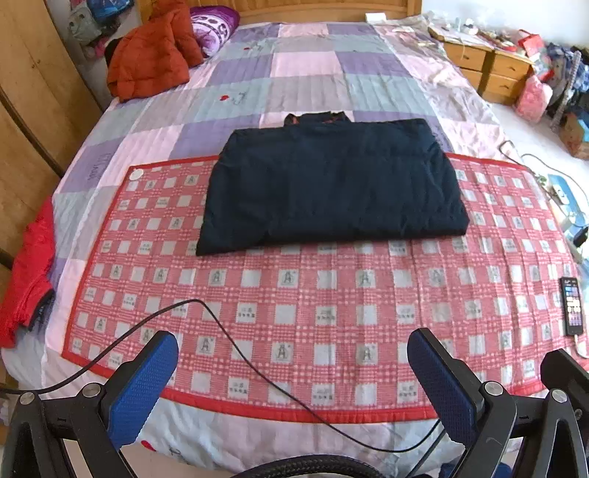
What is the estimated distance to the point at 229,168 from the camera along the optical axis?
0.589 meters

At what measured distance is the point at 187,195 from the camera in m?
0.635

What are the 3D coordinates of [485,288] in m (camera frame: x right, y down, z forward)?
(0.437, 0.098, 0.432)

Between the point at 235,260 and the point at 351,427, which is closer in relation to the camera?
the point at 351,427

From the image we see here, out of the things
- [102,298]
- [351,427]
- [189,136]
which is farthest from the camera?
[189,136]

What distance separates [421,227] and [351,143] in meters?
0.275

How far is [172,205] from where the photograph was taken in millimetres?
625

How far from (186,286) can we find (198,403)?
264 millimetres

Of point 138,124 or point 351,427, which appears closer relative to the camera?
point 351,427

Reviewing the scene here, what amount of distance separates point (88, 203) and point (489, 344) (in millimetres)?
1247

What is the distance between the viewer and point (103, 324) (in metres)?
0.481

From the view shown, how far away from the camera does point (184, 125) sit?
0.770 meters

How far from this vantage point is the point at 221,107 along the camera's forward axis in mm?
788

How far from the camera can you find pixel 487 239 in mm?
476

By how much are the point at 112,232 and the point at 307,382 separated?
67.2 centimetres

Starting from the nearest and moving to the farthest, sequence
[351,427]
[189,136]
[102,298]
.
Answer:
[351,427], [102,298], [189,136]

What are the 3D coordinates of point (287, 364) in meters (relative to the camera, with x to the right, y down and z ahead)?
(-0.010, 0.230, 0.435)

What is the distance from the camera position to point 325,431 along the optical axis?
14.25 inches

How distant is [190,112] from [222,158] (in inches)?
15.64

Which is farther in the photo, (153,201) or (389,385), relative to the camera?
(153,201)

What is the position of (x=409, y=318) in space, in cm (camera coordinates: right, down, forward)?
(23.5, 14.8, 44.3)

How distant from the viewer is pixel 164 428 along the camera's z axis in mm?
361

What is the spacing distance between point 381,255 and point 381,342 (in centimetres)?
18.7
